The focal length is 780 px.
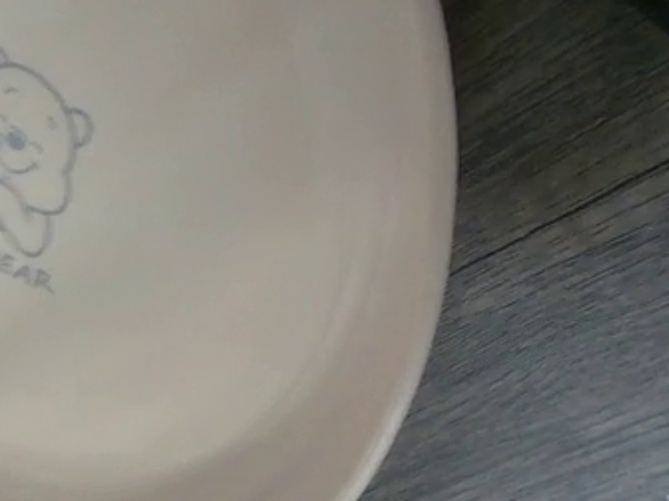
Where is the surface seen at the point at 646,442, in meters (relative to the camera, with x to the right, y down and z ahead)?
(0.053, 0.033, 0.136)

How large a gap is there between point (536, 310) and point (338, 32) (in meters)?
0.057

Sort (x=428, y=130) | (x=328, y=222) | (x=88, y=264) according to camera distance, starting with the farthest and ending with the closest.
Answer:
(x=88, y=264) > (x=328, y=222) > (x=428, y=130)

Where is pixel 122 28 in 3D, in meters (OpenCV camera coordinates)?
(-0.039, -0.041, 0.142)

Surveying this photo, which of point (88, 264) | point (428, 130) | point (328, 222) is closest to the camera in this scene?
point (428, 130)

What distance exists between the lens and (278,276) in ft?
0.458

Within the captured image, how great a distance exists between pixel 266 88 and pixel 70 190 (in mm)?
50

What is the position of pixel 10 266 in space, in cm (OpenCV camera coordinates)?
(-7.1, 0.3, 16.6)

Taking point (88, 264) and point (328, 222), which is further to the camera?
point (88, 264)

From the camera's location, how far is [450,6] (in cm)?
13.0

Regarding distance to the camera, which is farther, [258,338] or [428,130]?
[258,338]

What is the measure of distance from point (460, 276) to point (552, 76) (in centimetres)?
3.6

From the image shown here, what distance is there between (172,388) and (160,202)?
3.9cm

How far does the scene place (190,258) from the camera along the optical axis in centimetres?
14.9

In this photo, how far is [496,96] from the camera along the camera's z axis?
131mm

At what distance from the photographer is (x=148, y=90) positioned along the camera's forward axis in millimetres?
143

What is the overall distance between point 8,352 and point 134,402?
3.4cm

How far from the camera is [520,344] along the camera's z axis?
0.139 metres

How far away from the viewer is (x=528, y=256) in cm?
13.5

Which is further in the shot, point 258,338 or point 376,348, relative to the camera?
point 258,338

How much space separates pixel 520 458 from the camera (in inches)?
5.65

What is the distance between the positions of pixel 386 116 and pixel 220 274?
4.5 cm

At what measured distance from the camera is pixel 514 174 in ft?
0.435
